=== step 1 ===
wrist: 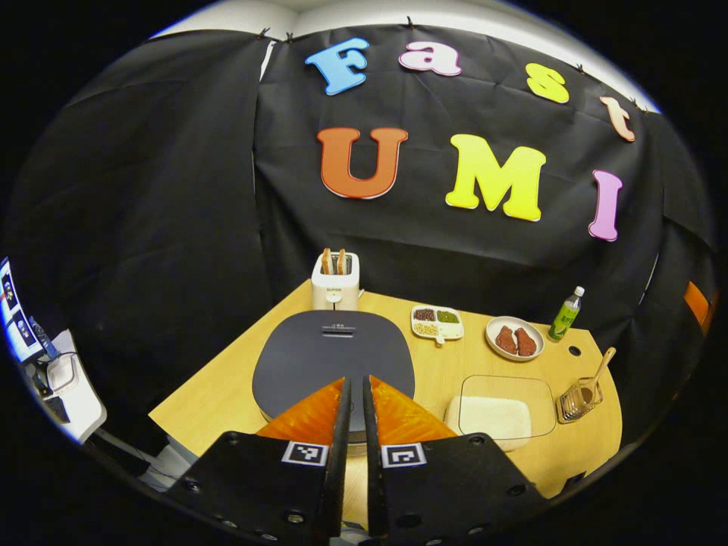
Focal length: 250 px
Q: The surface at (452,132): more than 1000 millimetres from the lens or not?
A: No
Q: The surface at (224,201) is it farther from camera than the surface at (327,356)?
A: Yes
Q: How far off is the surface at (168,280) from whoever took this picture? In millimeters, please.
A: 608
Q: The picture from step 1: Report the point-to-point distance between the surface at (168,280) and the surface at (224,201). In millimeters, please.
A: 361
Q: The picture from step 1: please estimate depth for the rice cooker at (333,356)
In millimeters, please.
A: 281
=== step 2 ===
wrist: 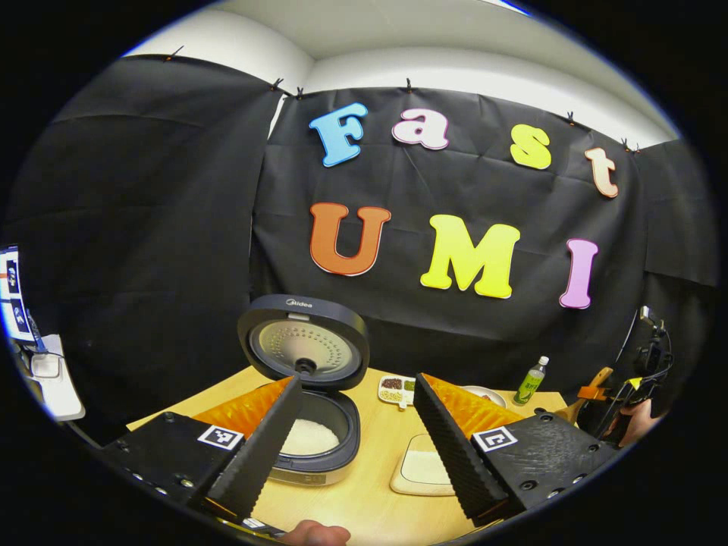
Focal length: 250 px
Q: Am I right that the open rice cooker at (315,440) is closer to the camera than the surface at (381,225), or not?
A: Yes
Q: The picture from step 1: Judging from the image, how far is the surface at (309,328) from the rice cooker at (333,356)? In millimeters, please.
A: 71
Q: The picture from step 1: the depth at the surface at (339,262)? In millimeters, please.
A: 650
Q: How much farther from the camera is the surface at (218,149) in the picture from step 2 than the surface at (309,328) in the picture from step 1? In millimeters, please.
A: 343
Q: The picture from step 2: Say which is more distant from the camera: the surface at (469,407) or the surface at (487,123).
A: surface at (487,123)
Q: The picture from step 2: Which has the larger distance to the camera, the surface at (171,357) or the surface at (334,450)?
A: surface at (171,357)
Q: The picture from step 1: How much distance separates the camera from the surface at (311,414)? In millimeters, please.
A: 95
